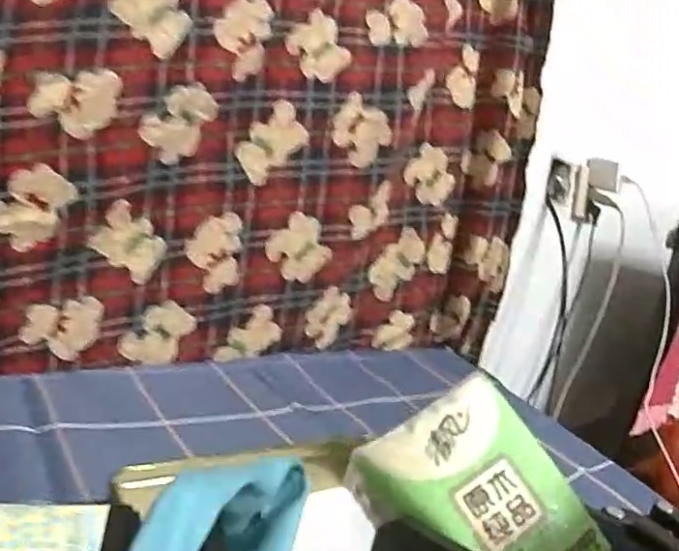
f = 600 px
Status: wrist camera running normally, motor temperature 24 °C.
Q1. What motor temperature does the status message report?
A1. 24 °C

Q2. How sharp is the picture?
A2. It is somewhat soft and blurry, with little fine detail.

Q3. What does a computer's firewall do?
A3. Filters network traffic

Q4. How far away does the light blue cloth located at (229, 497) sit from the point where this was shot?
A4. The light blue cloth located at (229, 497) has a depth from the camera of 4 in.

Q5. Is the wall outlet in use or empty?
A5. It is in use, with plugs and cables connected to it.

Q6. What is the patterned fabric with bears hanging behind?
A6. The blue checked surface

